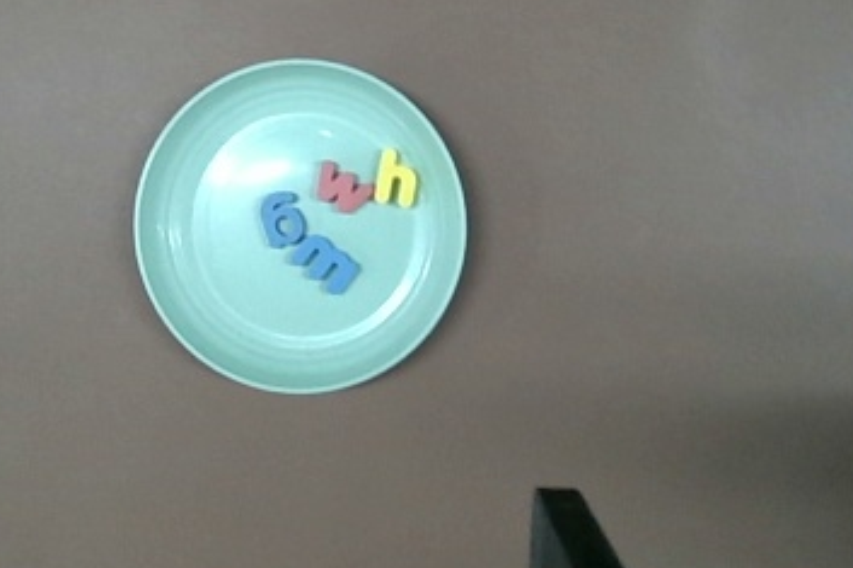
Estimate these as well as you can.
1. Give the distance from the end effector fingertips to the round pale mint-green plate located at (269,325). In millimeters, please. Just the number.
419
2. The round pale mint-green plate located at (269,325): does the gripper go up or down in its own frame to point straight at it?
down
